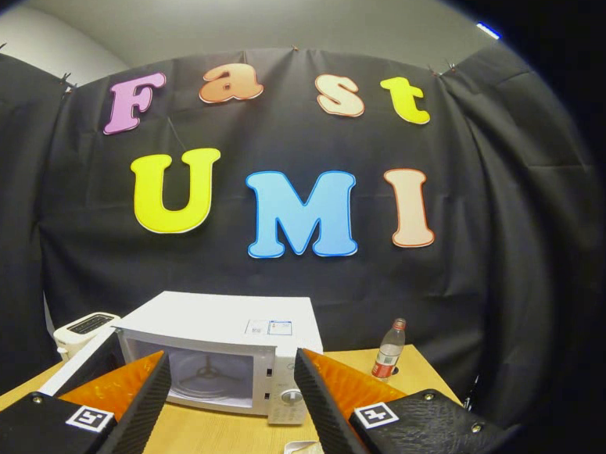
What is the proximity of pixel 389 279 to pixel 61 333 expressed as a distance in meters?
0.997

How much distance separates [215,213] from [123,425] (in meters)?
0.726

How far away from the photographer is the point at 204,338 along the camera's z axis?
36.5 cm

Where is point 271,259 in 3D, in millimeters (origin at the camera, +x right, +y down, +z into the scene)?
(-93, 113, 750)

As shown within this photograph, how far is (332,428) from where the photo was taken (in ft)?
0.225

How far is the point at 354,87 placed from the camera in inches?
32.58

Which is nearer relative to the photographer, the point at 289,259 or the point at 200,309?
the point at 200,309

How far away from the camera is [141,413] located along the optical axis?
0.192 ft

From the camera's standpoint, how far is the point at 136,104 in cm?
68.3

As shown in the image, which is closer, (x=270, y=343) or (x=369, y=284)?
(x=270, y=343)

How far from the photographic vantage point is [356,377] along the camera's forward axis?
4.19 inches

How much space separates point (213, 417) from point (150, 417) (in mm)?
492

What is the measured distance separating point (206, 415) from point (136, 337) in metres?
0.271

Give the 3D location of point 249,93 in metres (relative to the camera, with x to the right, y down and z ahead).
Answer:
(-0.146, -0.531, 0.746)

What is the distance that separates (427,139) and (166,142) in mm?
956

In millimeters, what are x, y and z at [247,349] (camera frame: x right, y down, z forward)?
(-82, 233, 367)

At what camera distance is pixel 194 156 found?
70.6 centimetres

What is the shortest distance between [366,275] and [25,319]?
124.9 centimetres

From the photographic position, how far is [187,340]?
358mm

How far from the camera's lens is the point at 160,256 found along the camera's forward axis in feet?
2.251
